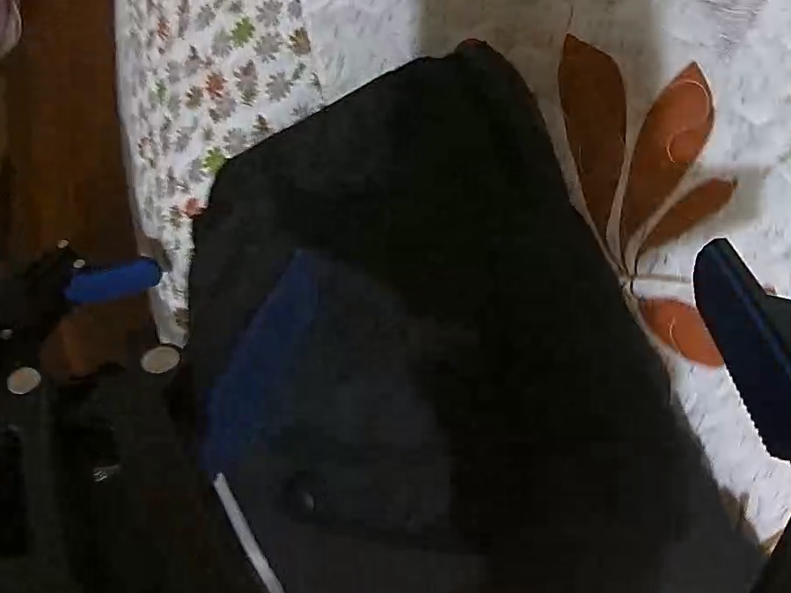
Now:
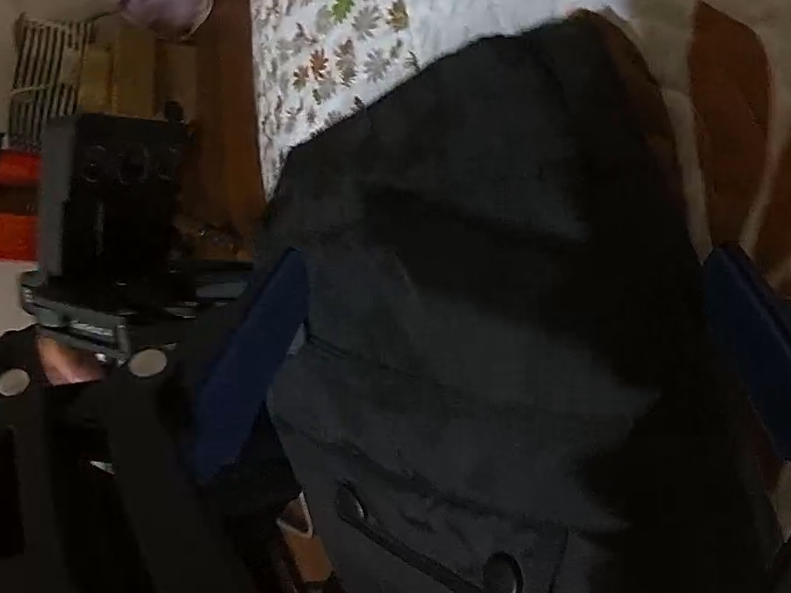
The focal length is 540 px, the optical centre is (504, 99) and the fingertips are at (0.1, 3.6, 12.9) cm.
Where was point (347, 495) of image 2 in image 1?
[295, 492]
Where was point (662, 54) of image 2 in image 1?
[537, 73]
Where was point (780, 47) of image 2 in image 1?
[631, 67]
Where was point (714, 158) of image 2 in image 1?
[584, 151]
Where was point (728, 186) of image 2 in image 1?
[595, 171]
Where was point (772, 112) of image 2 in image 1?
[626, 115]
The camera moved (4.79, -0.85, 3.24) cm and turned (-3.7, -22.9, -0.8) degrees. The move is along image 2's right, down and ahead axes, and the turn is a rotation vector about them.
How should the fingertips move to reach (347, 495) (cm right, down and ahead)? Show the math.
Same point in image 1: (295, 492)
Lens distortion: too large to triangulate
Depth by eye ~ 17.4 cm
Right of the camera ~ -6.6 cm
Down from the camera ~ 16.6 cm
From the fingertips = (right, down, depth) - fingertips = (-6.6, 16.6, 17.4) - (0.1, 3.6, 12.9) = (-6.7, 13.0, 4.5) cm
Is that point where the fingertips would close? no
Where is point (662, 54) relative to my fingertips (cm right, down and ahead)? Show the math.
Same point in image 1: (537, 73)
Lens distortion: small
With the camera's turn undone = (537, 73) rotated by (3.7, 22.9, 0.8) degrees = (774, 35)
Parallax in x = 774 - 662 = 112 px
Pixels from centre = 774 - 504 = 270 px
Depth = (focal length * move right - pixels from centre * move ahead) / parallax = (540 * 4.79 - 270 * 3.24) / 112 = (2586.6 - 874.8) / 112 = 1711.8 / 112 = 15.3 cm
Right of the camera ~ 4.7 cm
Down from the camera ~ -1.3 cm
From the fingertips = (right, down, depth) - fingertips = (4.7, -1.3, 15.3) - (0.1, 3.6, 12.9) = (4.6, -4.9, 2.4) cm
Is that point where the fingertips would close? no
